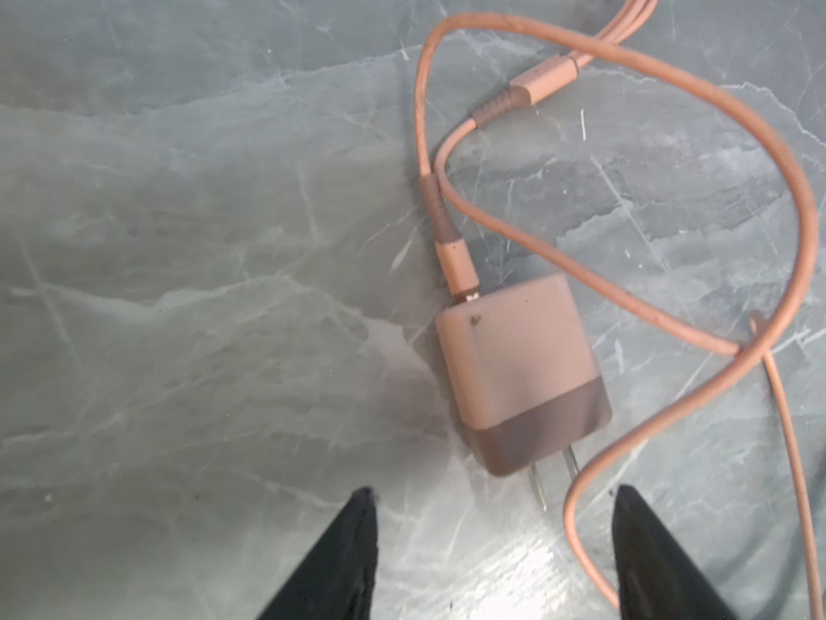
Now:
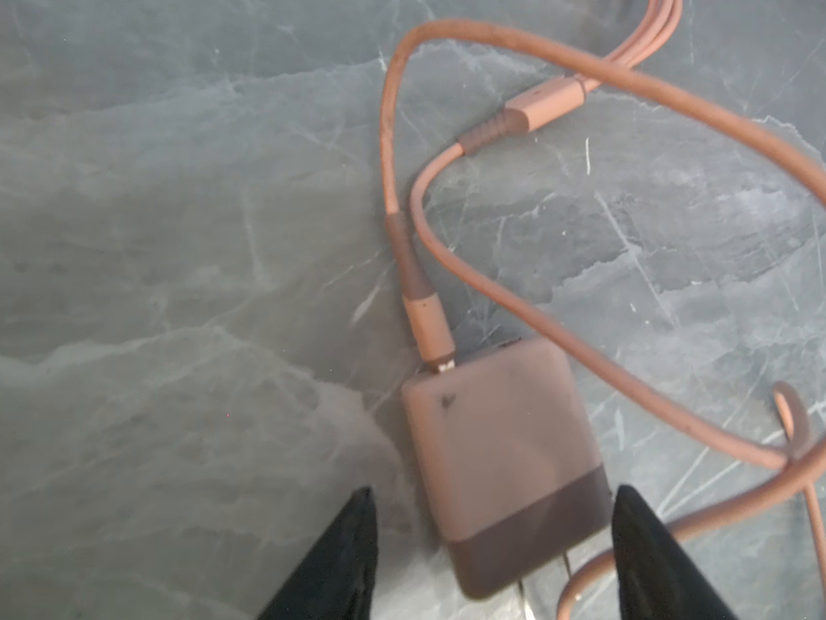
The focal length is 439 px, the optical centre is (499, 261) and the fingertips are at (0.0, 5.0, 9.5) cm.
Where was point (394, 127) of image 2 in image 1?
[424, 104]
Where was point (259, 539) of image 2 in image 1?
[328, 442]
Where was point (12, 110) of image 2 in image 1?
[116, 108]
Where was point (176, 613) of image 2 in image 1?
[268, 497]
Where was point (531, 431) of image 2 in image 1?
[542, 346]
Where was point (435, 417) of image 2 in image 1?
[465, 332]
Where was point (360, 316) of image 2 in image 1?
[398, 264]
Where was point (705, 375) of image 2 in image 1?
[693, 310]
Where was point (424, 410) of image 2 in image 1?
[456, 327]
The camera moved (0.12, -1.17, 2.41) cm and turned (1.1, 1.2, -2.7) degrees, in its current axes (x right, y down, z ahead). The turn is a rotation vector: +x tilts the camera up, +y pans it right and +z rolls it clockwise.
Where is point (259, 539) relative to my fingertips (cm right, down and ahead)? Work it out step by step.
Same point in image 1: (328, 442)
Lens distortion: small
Without the rotation = (328, 442) rotated by (-1.1, -1.2, 2.7) degrees = (307, 445)
Disparity in y = 445 − 539 = -94 px
Pixels from centre = 445 − 261 = 184 px
Depth = (focal length × move down − pixels from centre × move ahead) / disparity = (439 × (-1.17) − 184 × 2.41) / (-94) = (-513.63 − 443.44) / (-94) = -957.07 / (-94) = 10.2 cm
Right of the camera ≈ -5.6 cm
Down from the camera ≈ 6.0 cm
Offset = (right, down, depth) − fingertips = (-5.6, 6.0, 10.2) − (0.0, 5.0, 9.5) = (-5.6, 1.0, 0.7) cm
Is that point where the fingertips would close? no
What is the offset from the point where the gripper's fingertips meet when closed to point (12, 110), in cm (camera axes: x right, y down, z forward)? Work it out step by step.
Same point in image 1: (116, 108)
Lens distortion: small
Without the rotation = (116, 108) rotated by (-1.1, -1.2, 2.7) degrees = (110, 96)
Disparity in x = 110 − 12 = 98 px
Pixels from centre = 110 − 499 = -389 px
Depth = (focal length × move right − pixels from centre × move ahead) / disparity = (439 × 0.12 − (-389) × 2.41) / 98 = (52.68 − (-937.49)) / 98 = 990.17 / 98 = 10.1 cm
Right of the camera ≈ -11.2 cm
Down from the camera ≈ -3.3 cm
Offset = (right, down, depth) − fingertips = (-11.2, -3.3, 10.1) − (0.0, 5.0, 9.5) = (-11.2, -8.3, 0.6) cm
Is that point where the fingertips would close? no
